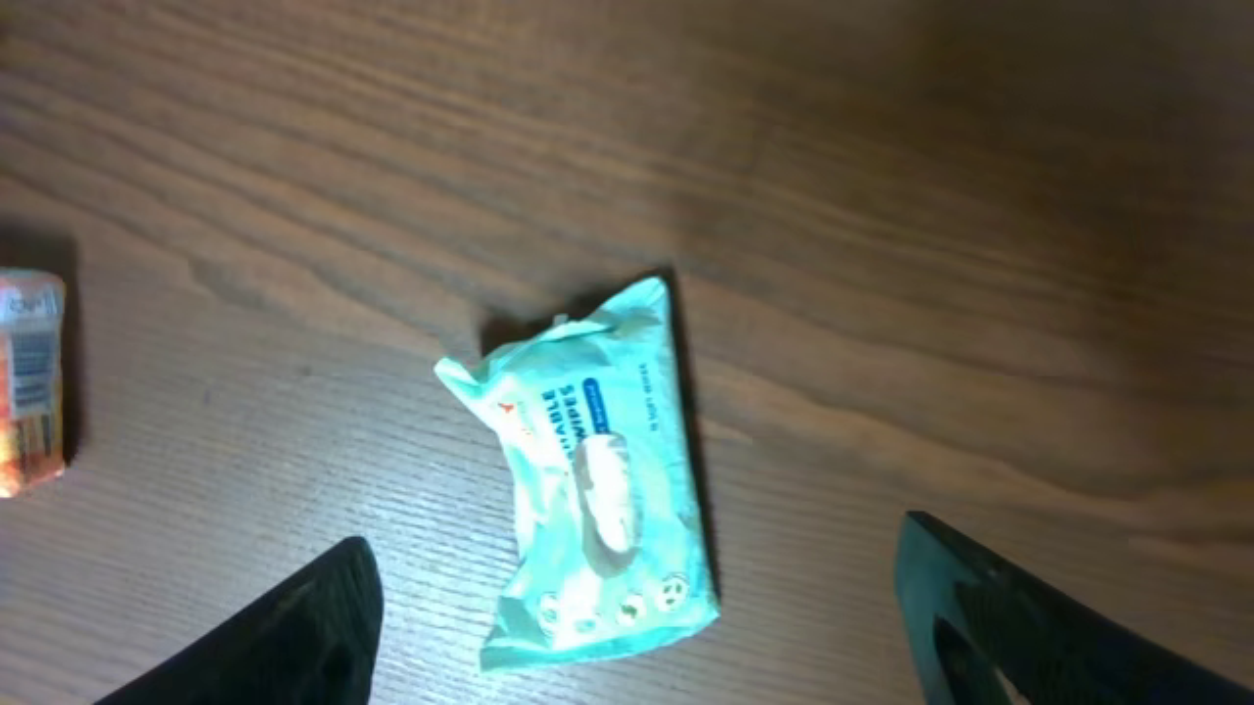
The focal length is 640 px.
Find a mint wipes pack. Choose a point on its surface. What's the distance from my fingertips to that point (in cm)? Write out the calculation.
Where the fingertips would meet: at (619, 583), depth ≈ 9.5 cm
Mint wipes pack: at (573, 392), depth ≈ 19.1 cm
Ahead = object depth − fingertip depth = 19.1 − 9.5 = 9.6 cm
Right of the fingertips ≈ -1.4 cm
Down from the fingertips ≈ -2.2 cm
Distance = √(ahead² + right² + down²) = √(9.6² + (-1.4)² + (-2.2)²) = 9.9 cm
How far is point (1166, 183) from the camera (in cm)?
21.5
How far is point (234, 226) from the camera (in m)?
0.22
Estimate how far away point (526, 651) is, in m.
0.20
